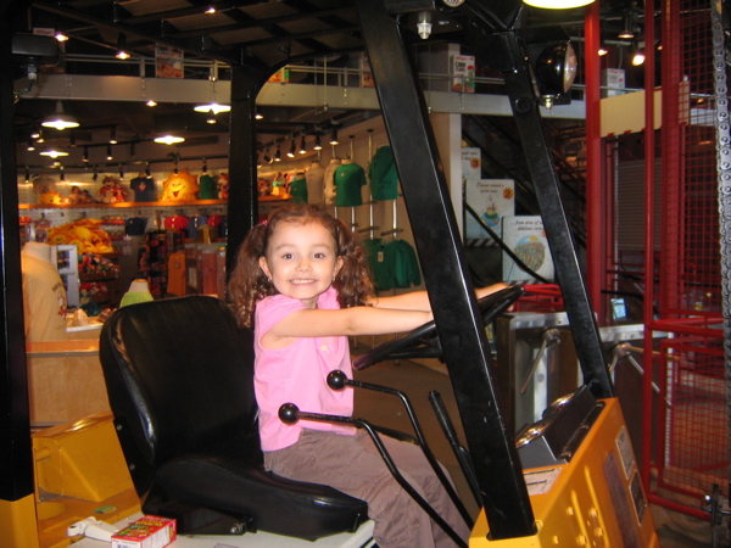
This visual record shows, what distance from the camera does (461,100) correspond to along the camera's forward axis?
6922 mm

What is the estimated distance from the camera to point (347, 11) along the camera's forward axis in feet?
6.92

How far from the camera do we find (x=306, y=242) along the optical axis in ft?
6.32

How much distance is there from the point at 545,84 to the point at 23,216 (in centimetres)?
1210

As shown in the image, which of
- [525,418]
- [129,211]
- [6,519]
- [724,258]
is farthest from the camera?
[129,211]

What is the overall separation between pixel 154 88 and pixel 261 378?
4.81 metres

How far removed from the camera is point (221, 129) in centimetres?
1038

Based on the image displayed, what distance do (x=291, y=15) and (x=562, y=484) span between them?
159cm

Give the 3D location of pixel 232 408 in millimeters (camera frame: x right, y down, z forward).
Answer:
(-421, 424, 2070)

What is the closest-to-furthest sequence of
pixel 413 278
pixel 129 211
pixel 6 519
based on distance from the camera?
pixel 6 519 < pixel 413 278 < pixel 129 211

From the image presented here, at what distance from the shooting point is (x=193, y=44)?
2.35m

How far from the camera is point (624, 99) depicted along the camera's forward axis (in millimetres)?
4270

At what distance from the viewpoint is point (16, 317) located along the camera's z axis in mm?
1529

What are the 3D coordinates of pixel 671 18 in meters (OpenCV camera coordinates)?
(1.52, -1.27, 3.27)

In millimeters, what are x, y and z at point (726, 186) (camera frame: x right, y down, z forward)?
(1003, -242, 1823)

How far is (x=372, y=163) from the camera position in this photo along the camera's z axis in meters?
7.89

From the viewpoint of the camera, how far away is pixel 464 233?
749 centimetres

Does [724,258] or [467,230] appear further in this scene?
[467,230]

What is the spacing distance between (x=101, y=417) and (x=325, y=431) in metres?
0.91

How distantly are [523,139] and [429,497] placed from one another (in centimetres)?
109

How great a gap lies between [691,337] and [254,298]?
7.47ft

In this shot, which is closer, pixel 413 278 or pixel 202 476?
pixel 202 476
